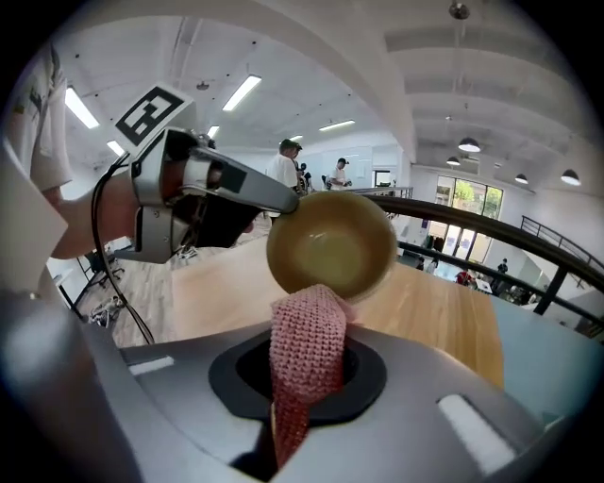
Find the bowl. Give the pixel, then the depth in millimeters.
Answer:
(329,244), 157 millimeters

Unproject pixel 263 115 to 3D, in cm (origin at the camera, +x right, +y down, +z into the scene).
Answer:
(-133.3, -462.8, 395.5)

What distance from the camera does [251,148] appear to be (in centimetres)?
537.2

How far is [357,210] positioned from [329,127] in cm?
540.1

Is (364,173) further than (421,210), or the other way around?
(364,173)

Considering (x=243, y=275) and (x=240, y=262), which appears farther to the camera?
(x=240, y=262)

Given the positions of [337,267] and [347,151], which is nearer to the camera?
[337,267]

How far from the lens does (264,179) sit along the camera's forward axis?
11.3 centimetres

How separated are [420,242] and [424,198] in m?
2.22

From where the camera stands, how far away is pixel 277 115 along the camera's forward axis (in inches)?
160.24

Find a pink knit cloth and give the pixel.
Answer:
(308, 344)

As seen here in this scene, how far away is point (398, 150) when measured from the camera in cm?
372.0

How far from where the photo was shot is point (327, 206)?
14.9cm

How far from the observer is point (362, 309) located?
378mm

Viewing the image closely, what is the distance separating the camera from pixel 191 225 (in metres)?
0.12

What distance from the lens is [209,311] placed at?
38.8 cm

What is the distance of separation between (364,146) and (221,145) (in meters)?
5.53

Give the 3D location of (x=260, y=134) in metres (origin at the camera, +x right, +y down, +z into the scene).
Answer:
(-1.832, -4.935, 5.274)

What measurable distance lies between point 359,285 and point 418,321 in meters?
0.37
